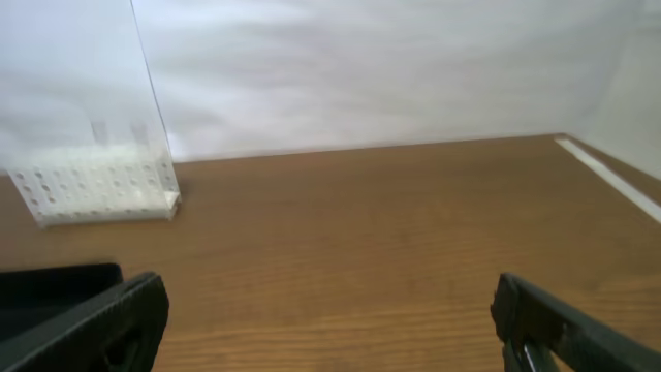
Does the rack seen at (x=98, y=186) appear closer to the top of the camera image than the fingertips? yes
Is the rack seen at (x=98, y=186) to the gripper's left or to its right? left
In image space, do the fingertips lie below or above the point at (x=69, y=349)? above
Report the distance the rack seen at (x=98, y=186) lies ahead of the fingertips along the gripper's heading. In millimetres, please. roughly 273 millimetres
